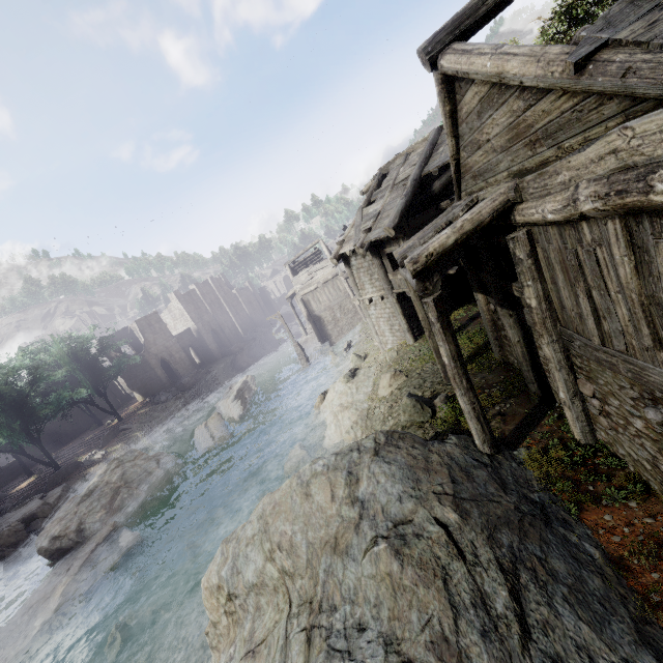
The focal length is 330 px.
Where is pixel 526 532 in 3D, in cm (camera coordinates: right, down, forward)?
(323, 334, 549)

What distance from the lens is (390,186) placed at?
55.3 feet

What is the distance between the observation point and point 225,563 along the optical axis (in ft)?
24.4

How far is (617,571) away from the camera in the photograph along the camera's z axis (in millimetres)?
4840

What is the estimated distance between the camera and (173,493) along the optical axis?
21.3 meters

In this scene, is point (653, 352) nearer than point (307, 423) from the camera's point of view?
Yes

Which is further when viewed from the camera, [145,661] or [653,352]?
[145,661]

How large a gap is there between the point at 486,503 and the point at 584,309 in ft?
12.5

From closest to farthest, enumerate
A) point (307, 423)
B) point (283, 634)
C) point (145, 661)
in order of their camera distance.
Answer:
point (283, 634) < point (145, 661) < point (307, 423)

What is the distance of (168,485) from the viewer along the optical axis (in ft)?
70.9

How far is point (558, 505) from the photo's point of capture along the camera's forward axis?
242 inches

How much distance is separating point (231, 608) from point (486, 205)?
9.52 metres

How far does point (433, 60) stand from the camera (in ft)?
18.8

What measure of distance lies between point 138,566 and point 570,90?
68.6ft

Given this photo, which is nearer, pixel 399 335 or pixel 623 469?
pixel 623 469

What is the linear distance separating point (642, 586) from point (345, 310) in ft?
98.8

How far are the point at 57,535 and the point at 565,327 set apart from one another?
2381 cm

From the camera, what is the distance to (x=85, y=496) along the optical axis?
757 inches

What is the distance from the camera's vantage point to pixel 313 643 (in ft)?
16.0

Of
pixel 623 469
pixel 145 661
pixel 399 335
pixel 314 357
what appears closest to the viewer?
pixel 623 469

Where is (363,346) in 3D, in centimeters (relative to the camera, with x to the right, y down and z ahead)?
(240, 114, 2514)

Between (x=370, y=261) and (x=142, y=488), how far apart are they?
64.2 feet

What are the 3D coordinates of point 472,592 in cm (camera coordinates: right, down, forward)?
(198, 365, 464)
